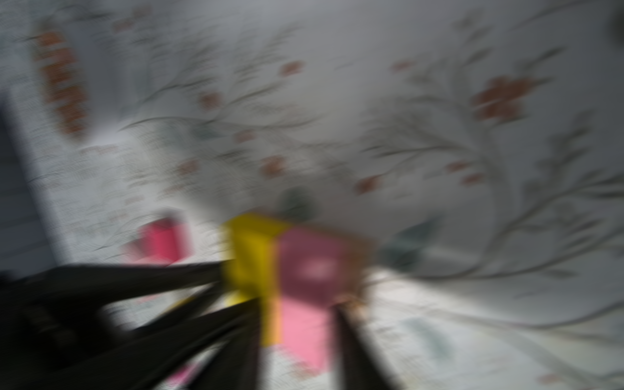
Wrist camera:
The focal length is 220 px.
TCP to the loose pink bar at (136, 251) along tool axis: 11.1 centimetres
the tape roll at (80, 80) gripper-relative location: Left: 15.7 centimetres; up: 8.3 centimetres; forward: 11.4 centimetres
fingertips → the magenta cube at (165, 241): 13.7 centimetres
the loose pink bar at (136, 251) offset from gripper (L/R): Left: 16.3 centimetres
